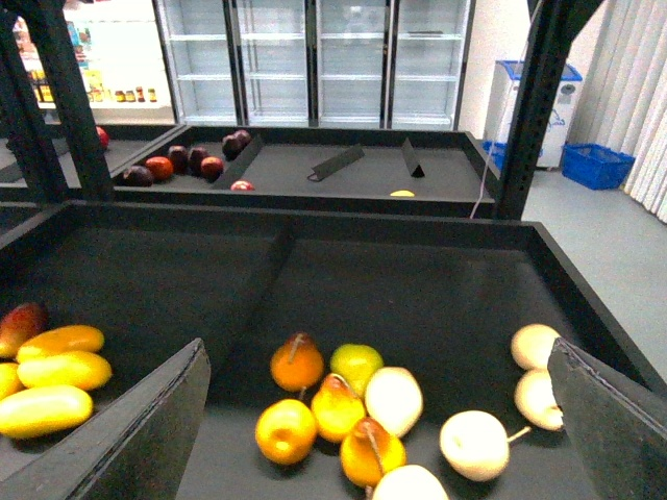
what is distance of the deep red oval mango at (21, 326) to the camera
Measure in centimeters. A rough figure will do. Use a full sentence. From where the picture was taken, the deep red oval mango at (21, 326) is about 68 centimeters away.
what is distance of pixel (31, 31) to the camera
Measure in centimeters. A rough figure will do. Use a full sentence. From where the picture was taken, pixel (31, 31) is about 89 centimeters away.
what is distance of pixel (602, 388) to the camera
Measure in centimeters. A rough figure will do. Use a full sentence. From where the picture was taken, pixel (602, 388) is about 8 centimeters away.
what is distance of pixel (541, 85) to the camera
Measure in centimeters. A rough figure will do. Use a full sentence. From where the picture was taken, pixel (541, 85) is about 84 centimeters away.
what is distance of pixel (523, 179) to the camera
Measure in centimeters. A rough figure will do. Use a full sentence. From where the picture was taken, pixel (523, 179) is about 96 centimeters away.
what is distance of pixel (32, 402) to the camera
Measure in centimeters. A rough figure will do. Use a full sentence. From where the picture was taken, pixel (32, 402) is about 51 centimeters away.
